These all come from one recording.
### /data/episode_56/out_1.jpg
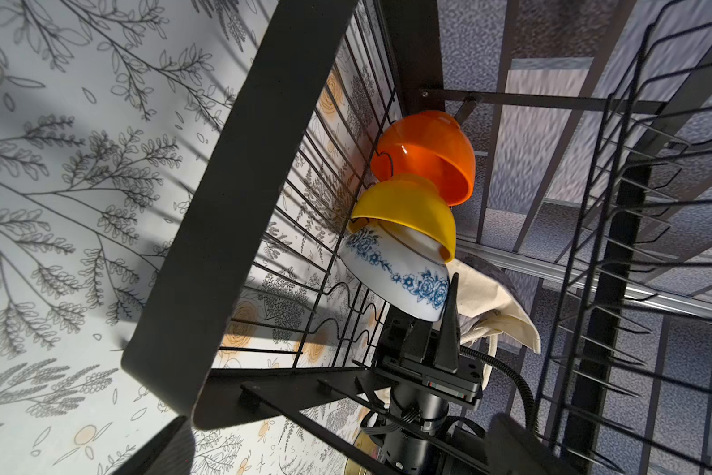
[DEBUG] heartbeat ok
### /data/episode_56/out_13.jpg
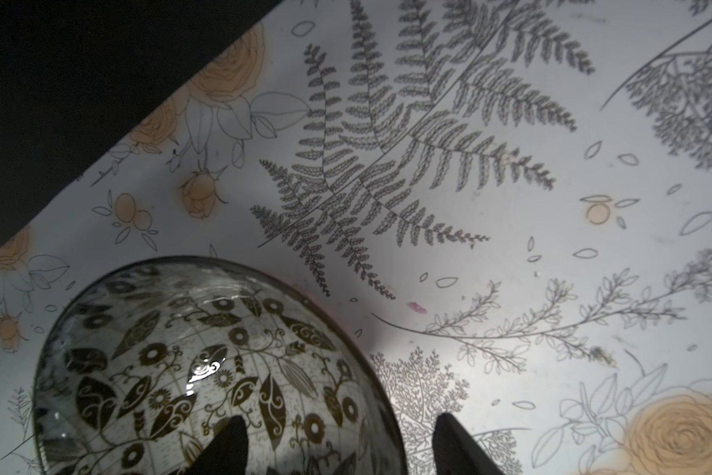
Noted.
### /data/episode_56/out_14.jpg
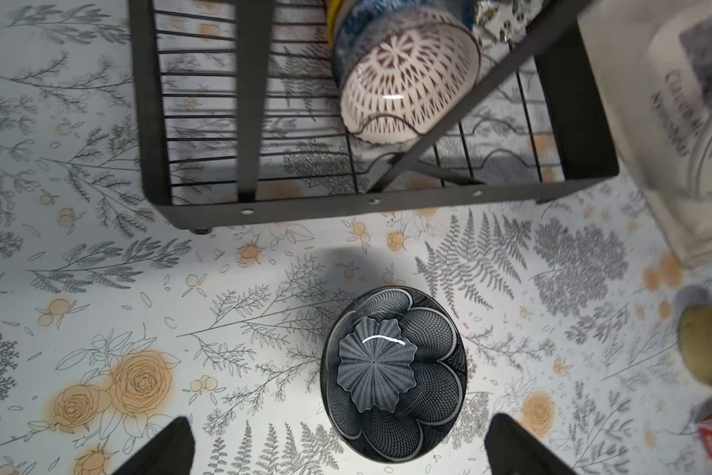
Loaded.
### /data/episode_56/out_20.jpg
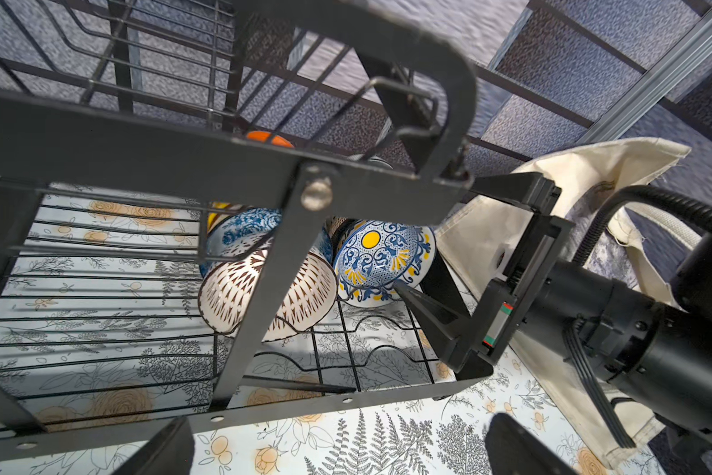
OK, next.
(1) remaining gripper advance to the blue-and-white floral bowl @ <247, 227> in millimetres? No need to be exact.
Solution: 150
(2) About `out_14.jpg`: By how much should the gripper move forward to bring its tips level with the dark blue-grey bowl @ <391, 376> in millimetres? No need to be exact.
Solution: 125
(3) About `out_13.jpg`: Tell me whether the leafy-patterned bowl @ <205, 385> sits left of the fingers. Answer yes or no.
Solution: yes
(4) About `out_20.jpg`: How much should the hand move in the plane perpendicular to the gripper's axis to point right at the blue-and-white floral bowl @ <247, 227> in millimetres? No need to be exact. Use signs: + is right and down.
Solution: (-68, -4)
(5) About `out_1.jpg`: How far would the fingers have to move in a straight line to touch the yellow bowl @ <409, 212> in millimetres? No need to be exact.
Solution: 190
